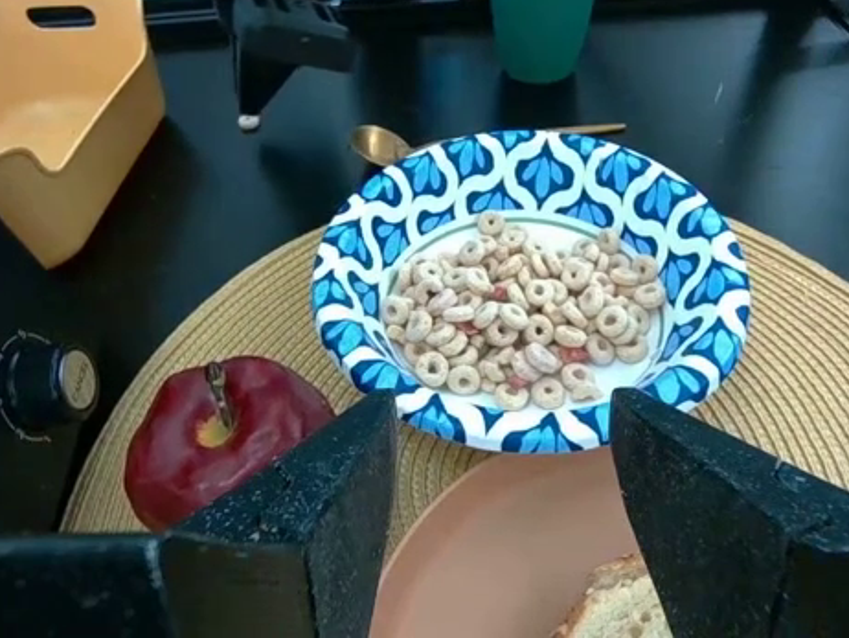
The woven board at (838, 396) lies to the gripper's right.
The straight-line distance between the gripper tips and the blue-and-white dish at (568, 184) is 225 mm.
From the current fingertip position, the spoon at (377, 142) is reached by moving 57 mm to the left, 28 mm up and 291 mm forward.
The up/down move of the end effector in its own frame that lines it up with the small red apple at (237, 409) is 30 mm down.
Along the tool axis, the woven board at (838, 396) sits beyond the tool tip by 129 mm.
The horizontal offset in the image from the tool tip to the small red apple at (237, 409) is 72 mm to the left.
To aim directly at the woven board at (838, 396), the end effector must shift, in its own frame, down.
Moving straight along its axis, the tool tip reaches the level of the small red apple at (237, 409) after 57 mm.
